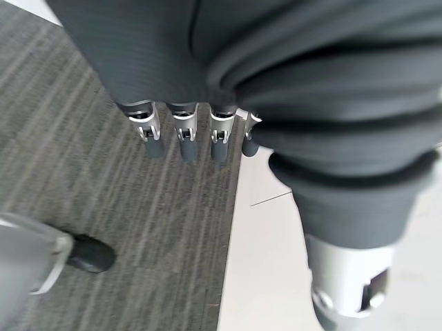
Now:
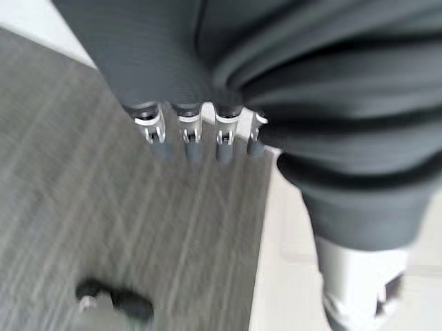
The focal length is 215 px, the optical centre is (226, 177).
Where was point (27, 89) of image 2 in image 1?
[1, 46]
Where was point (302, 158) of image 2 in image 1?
on the gripper
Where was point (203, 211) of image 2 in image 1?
[174, 167]
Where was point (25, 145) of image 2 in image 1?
out of view
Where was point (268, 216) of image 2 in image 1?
[243, 177]
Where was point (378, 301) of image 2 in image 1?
on the gripper
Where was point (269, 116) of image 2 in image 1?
on the gripper
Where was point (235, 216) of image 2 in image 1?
[208, 174]
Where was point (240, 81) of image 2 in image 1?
on the gripper
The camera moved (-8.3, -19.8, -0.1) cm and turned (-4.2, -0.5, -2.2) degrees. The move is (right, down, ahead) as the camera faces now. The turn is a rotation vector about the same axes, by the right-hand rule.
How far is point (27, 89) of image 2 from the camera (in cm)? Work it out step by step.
Same point in image 1: (1, 46)
Lens distortion: too large to triangulate
Depth ~ 55.8 cm
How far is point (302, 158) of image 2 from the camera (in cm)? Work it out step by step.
Same point in image 1: it moves with the camera, so can't triangulate
Depth ~ 6.6 cm
